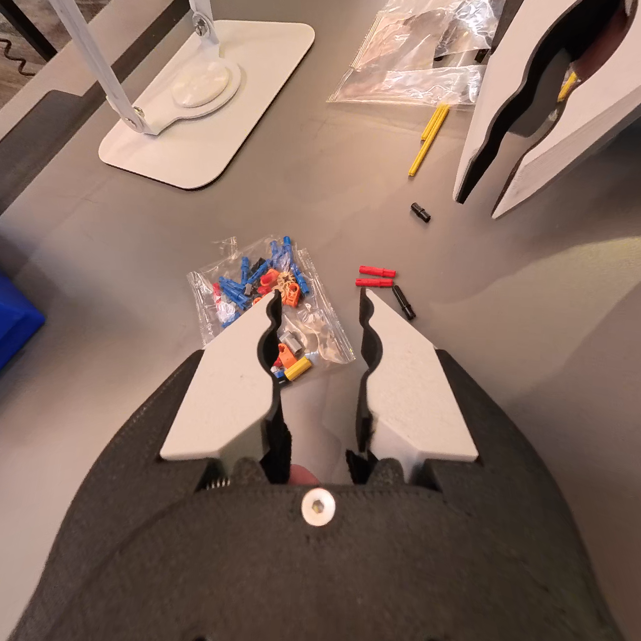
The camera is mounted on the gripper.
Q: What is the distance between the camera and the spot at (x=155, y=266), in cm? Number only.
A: 22
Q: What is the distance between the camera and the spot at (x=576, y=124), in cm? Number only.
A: 11
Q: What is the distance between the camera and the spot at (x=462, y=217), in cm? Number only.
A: 18
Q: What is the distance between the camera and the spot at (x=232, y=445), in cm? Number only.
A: 6
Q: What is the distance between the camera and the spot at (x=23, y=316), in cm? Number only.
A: 21
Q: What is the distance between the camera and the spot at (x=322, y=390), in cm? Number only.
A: 16
